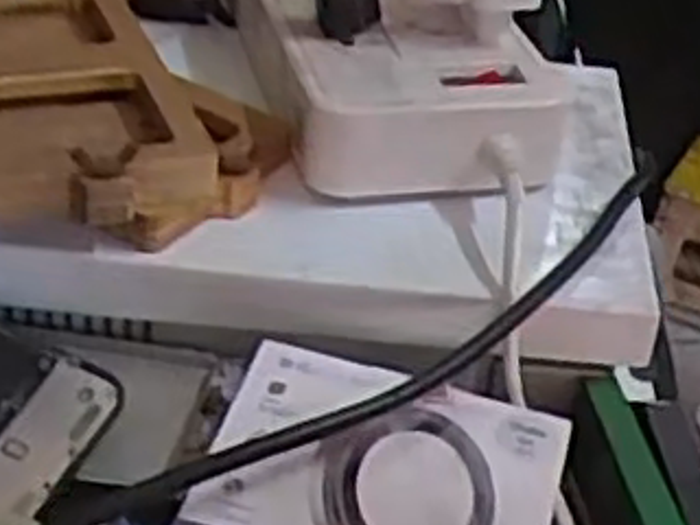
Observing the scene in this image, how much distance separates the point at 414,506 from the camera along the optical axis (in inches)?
16.19

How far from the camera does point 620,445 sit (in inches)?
18.35

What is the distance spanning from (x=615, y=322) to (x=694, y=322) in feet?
5.289

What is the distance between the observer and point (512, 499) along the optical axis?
16.44 inches

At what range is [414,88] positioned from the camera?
0.511 meters

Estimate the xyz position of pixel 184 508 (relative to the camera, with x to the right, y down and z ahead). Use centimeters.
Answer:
(-4.7, 7.1, 40.3)

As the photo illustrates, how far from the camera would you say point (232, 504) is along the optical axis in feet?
1.332

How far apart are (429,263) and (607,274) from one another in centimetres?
6.3

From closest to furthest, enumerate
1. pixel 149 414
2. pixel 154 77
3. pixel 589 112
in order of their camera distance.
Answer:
pixel 149 414
pixel 154 77
pixel 589 112

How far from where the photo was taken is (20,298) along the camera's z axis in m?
0.494

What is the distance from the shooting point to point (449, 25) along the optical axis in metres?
0.567

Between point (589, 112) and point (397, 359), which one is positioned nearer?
point (397, 359)

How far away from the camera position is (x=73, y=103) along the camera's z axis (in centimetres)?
51.8

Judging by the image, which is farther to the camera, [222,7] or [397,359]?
[222,7]

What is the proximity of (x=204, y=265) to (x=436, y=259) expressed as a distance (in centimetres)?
8.1

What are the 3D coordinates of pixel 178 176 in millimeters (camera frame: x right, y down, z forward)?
(-59, -30, 477)

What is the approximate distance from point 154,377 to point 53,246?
5.7cm

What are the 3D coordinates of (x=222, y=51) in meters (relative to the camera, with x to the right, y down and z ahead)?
(-0.059, -0.098, 0.643)

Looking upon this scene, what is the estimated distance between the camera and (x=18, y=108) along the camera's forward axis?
507 millimetres

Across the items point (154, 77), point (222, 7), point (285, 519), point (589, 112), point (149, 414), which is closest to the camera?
point (285, 519)

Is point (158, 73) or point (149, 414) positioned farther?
point (158, 73)

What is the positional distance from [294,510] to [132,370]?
10.9 cm

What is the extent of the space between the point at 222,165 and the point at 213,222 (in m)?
0.021
